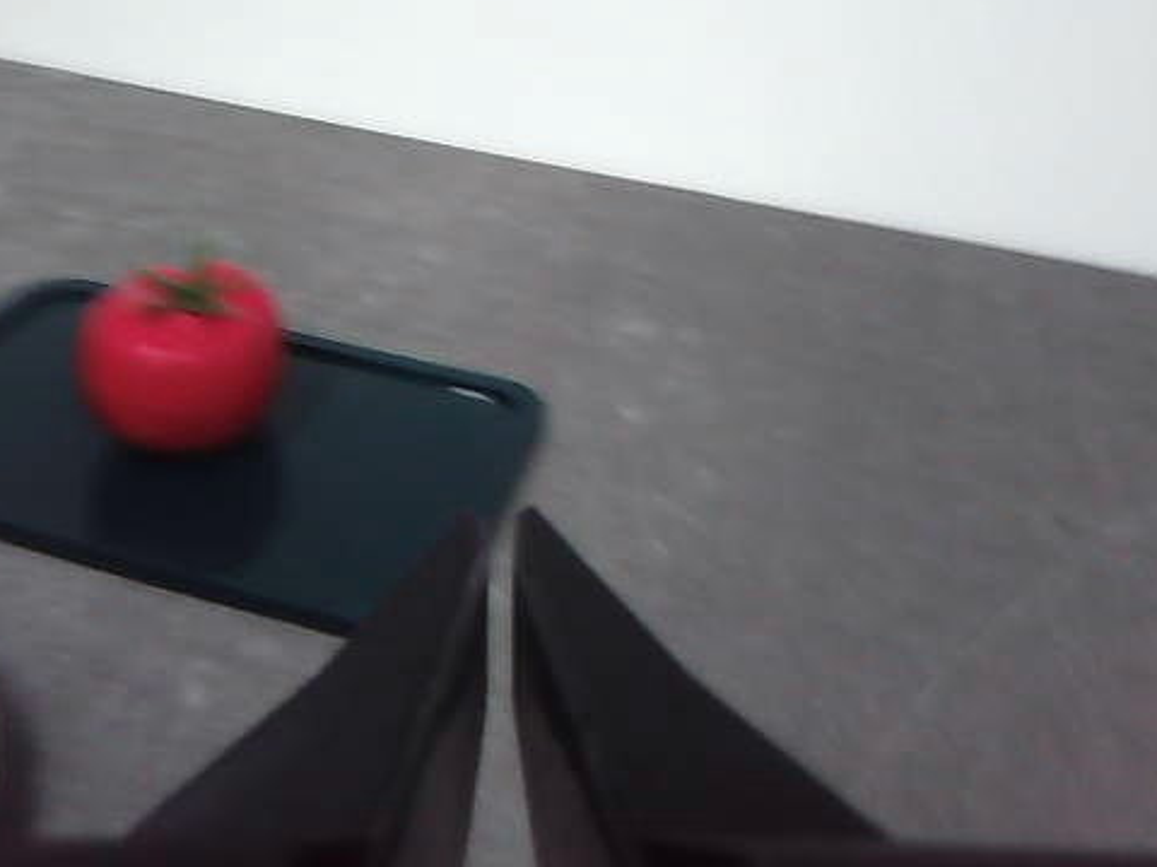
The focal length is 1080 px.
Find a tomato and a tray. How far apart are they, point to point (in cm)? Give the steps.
Tomato: at (177, 343), depth ≈ 41.2 cm
Tray: at (295, 523), depth ≈ 41.4 cm
Offset across the image ≈ 8.2 cm
Depth offset = 41.4 - 41.2 = 0.2 cm
Straight-line distance = √(offset across the image² + depth offset²) = √(8.2² + 0.2²) = 8.2 cm
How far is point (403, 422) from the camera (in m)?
0.476
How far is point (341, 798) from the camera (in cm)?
7.0
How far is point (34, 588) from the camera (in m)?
0.380
